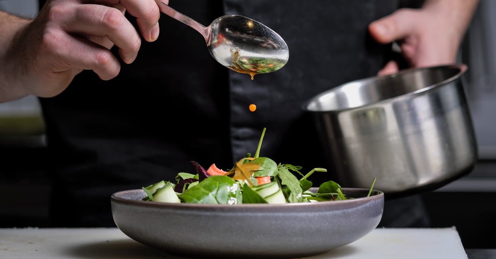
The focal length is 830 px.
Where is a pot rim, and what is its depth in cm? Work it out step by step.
Location: (394, 98)
Edge pixels: (303, 108), (466, 69)
Apparent size = √((466 − 303)² + (108 − 69)²) = 168 px
Actual size ≈ 17.1 cm
Distance = focal length × actual size / apparent size = 830 × 17.1 / 168 = 84.5 cm
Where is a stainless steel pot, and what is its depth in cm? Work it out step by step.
Location: (399, 129)
Edge pixels: (320, 132), (473, 128)
Apparent size = √((473 − 320)² + (132 − 128)²) = 153 px
Actual size ≈ 14.9 cm
Distance = focal length × actual size / apparent size = 830 × 14.9 / 153 = 80.8 cm
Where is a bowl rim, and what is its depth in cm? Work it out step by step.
Location: (245, 207)
Edge pixels: (112, 201), (382, 197)
Apparent size = √((382 − 112)² + (201 − 197)²) = 270 px
Actual size ≈ 19.7 cm
Distance = focal length × actual size / apparent size = 830 × 19.7 / 270 = 60.6 cm
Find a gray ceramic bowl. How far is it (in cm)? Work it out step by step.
Location: (247, 226)
Edge pixels: (118, 226), (376, 226)
Apparent size = 376 − 118 = 258 px
Actual size ≈ 18.9 cm
Distance = focal length × actual size / apparent size = 830 × 18.9 / 258 = 60.8 cm
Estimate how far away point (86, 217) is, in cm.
95.4
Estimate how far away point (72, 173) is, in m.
0.957
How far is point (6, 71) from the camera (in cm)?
83.7
